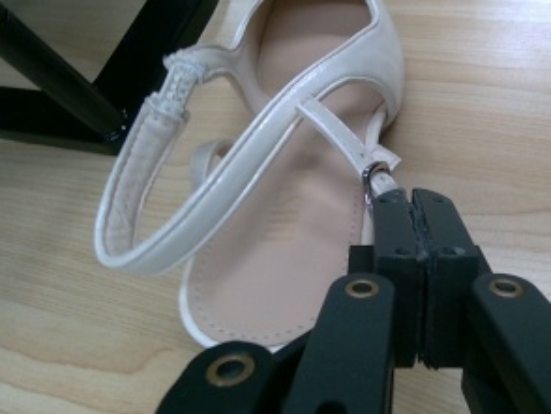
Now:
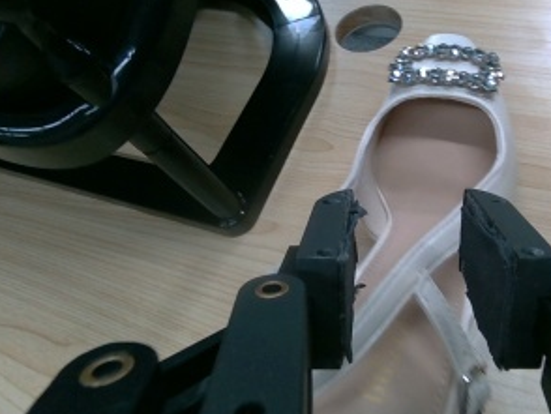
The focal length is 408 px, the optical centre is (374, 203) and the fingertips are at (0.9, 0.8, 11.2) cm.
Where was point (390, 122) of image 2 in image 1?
[271, 19]
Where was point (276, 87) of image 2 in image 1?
[161, 5]
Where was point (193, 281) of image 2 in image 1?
[75, 203]
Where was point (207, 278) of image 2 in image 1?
[89, 198]
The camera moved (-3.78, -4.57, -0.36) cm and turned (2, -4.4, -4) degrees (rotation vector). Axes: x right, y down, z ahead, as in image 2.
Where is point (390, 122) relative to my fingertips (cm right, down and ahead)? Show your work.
In image 1: (271, 19)
Lens distortion: small
With the camera's turn undone = (271, 19) rotated by (-2, 4.4, 4) degrees = (317, 33)
Disparity in y = 33 - 122 = -89 px
Pixels from centre = 33 - 203 = -170 px
Depth = (focal length · move down - pixels from centre · move ahead) / disparity = (408 · (-4.57) - (-170) · (-0.36)) / (-89) = (-1864.56 - 61.2) / (-89) = -1925.76 / (-89) = 21.6 cm
Right of the camera = (x - centre x) · depth / focal length = (390 - 374) · 21.6 / 408 = 0.8 cm
Down from the camera = (y - centre y) · depth / focal length = (122 - 203) · 21.6 / 408 = -4.3 cm
From the fingertips = (right, down, depth) - fingertips = (0.8, -4.3, 21.6) - (0.9, 0.8, 11.2) = (-0.1, -5.1, 10.4) cm
Between the fingers? no
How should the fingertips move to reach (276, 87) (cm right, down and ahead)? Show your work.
In image 1: (161, 5)
Lens distortion: small
With the camera's turn undone = (161, 5) rotated by (-2, 4.4, 4) degrees = (215, 16)
Disparity in y = 16 - 87 = -71 px
Pixels from centre = 16 - 203 = -187 px
Depth = (focal length · move down - pixels from centre · move ahead) / disparity = (408 · (-4.57) - (-187) · (-0.36)) / (-71) = (-1864.56 - 67.32) / (-71) = -1931.88 / (-71) = 27.2 cm
Right of the camera = (x - centre x) · depth / focal length = (276 - 374) · 27.2 / 408 = -6.5 cm
Down from the camera = (y - centre y) · depth / focal length = (87 - 203) · 27.2 / 408 = -7.7 cm
From the fingertips = (right, down, depth) - fingertips = (-6.5, -7.7, 27.2) - (0.9, 0.8, 11.2) = (-7.4, -8.5, 16.0) cm
Between the fingers? no
